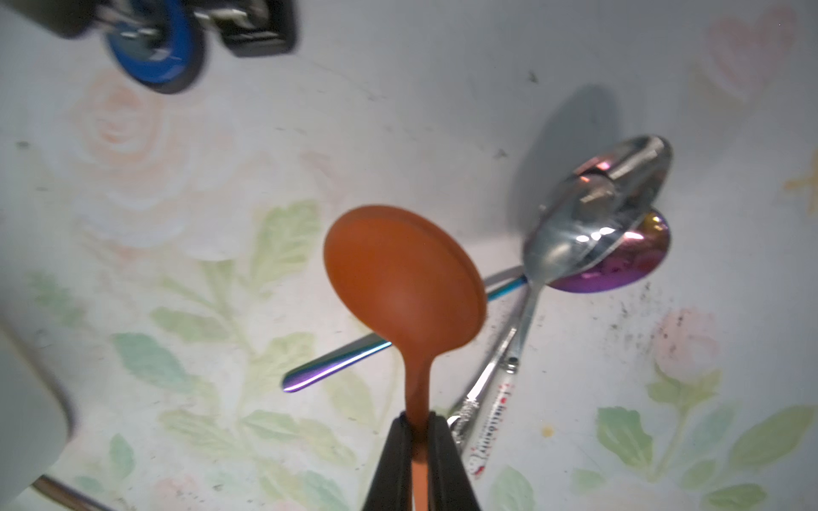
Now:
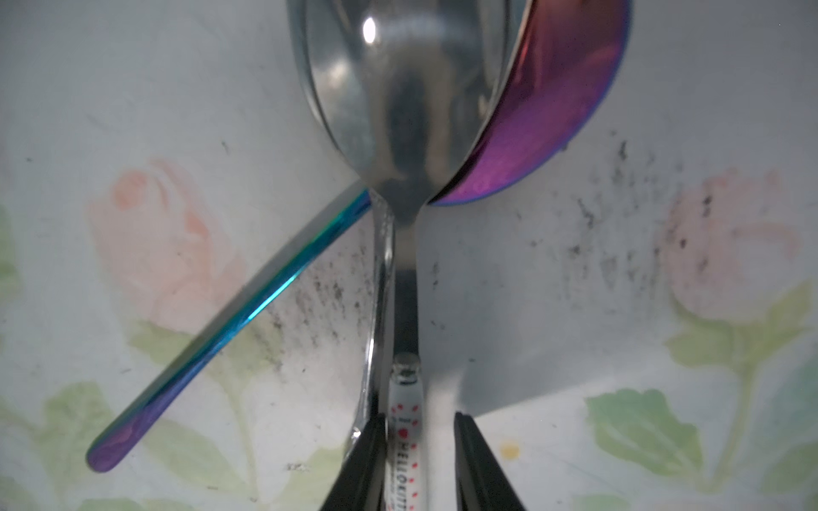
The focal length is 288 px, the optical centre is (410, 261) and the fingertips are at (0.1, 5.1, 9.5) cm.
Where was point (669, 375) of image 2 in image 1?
[644, 404]
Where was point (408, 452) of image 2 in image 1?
[501, 412]
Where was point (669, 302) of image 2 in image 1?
[653, 364]
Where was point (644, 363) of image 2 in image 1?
[633, 394]
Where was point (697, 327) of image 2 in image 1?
[664, 380]
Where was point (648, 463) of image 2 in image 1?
[622, 455]
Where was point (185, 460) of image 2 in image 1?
[344, 396]
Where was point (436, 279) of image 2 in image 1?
[541, 324]
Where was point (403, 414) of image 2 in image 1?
[507, 390]
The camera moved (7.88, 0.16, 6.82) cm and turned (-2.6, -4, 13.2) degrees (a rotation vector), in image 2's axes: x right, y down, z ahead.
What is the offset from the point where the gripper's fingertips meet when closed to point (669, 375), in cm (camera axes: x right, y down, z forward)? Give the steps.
Same point in image 1: (644, 404)
Lens distortion: small, but non-square pixels can throw off triangulation
Depth by eye ≈ 9.2 cm
Right of the camera ≈ 8.3 cm
Down from the camera ≈ 3.4 cm
Offset = (right, down, depth) − fingertips = (8.3, 3.4, 9.2) − (0.1, 5.1, 9.5) = (8.2, -1.7, -0.3) cm
If I closed now, would that point be between the fingertips? no
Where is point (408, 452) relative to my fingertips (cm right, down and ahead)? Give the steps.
Same point in image 1: (501, 412)
Lens distortion: small
Without the rotation = (501, 412) rotated by (2.6, 4, -13.2) degrees = (553, 373)
Parallax in x = 553 − 408 = 145 px
Pixels from centre = 553 − 410 = 143 px
Depth = (focal length × move right − pixels from centre × move ahead) / parallax = (288 × 7.88 − 143 × 6.82) / 145 = (2269.44 − 975.26) / 145 = 1294.18 / 145 = 8.9 cm
Right of the camera ≈ -0.1 cm
Down from the camera ≈ 5.5 cm
Offset = (right, down, depth) − fingertips = (-0.1, 5.5, 8.9) − (0.1, 5.1, 9.5) = (-0.2, 0.4, -0.6) cm
If I closed now, would that point be between the fingertips? yes
